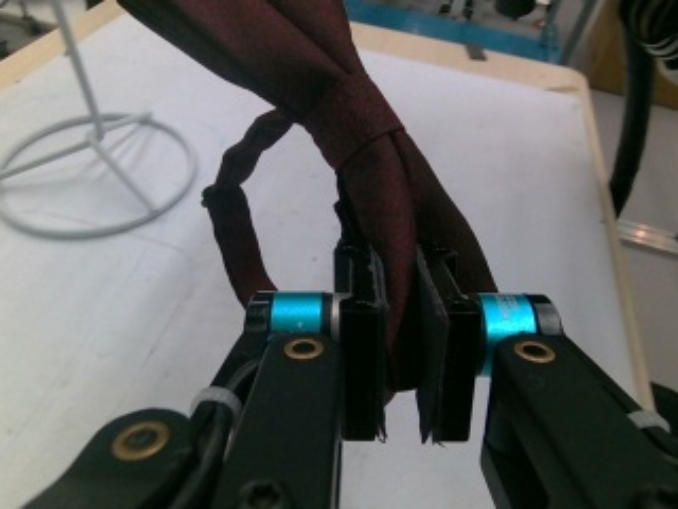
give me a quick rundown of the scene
A black two-jaw gripper with blue metallic parts is closing around a piece of dark red fabric. The fabric hangs over a white tabletop with a light wooden edge. A grey wire stand with a round base sits on the left.

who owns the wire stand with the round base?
Can't tell from the photo, nothing here shows who owns it.

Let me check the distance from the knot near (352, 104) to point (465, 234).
The direct distance between the knot near (352, 104) and point (465, 234) works out to 1.4 in.

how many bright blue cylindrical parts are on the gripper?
There are two, one on each side.

